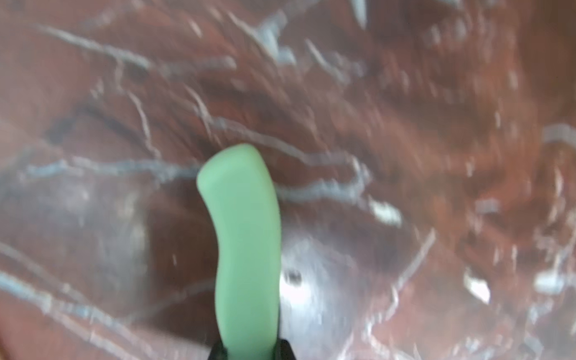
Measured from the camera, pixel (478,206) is 9.8cm away.
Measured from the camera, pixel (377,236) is 9.4cm away.
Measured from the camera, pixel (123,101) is 6.6cm away.
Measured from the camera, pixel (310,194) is 8.4cm away.
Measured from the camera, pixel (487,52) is 8.3cm away.
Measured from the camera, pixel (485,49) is 8.2cm away.
